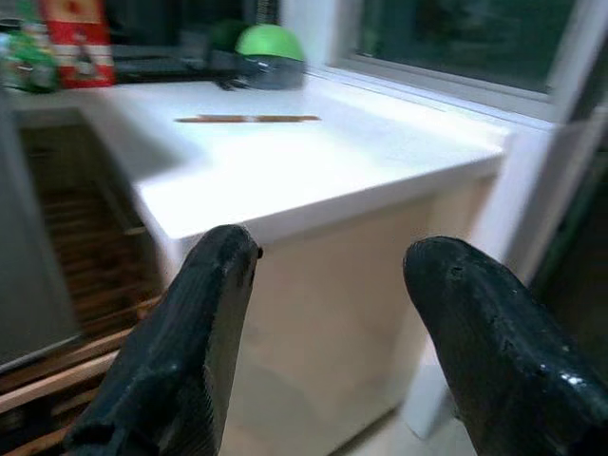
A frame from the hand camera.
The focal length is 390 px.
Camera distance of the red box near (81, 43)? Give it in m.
0.68 meters.
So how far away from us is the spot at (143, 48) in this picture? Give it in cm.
87 centimeters.
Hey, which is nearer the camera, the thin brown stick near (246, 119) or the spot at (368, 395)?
The thin brown stick near (246, 119).
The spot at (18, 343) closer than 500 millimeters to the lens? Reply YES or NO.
YES.
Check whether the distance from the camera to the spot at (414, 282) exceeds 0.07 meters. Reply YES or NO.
YES.
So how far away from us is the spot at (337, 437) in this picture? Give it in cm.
81 centimeters.
